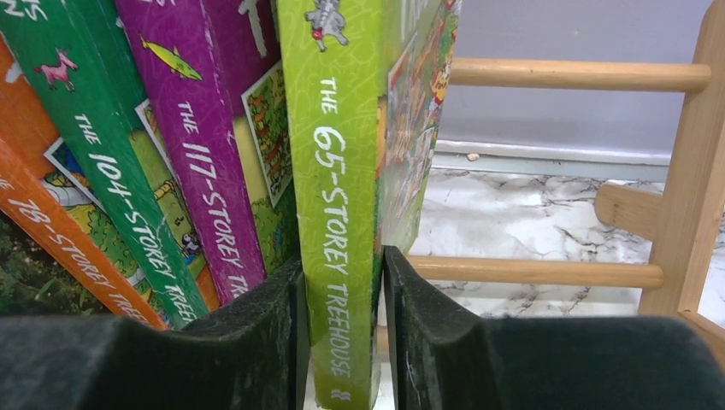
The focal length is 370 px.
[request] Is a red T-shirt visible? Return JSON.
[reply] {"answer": false}
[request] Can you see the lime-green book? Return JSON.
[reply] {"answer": true}
